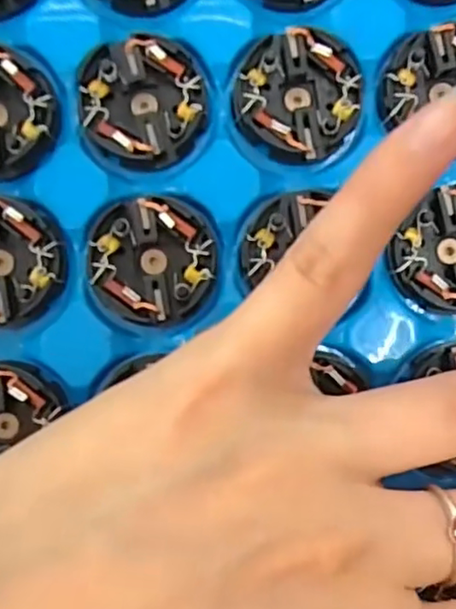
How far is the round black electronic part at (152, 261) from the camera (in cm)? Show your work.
Edges: (152, 195), (152, 327)
True size ≈ 3.3 cm
Apparent size = 327 - 195 = 132 px
Focal length ≈ 610 px
Depth = focal length × true size / apparent size = 610 × 3.3 / 132 = 15.2 cm
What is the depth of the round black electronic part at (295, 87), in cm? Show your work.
Edges: (295, 26), (295, 165)
True size ≈ 3.5 cm
Apparent size = 165 - 26 = 139 px
Depth = focal length × true size / apparent size = 610 × 3.5 / 139 = 15.4 cm
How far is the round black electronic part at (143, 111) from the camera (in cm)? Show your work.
Edges: (142, 34), (143, 172)
True size ≈ 3.4 cm
Apparent size = √((143 - 142)² + (172 - 34)²) = 138 px
Depth = focal length × true size / apparent size = 610 × 3.4 / 138 = 15.0 cm
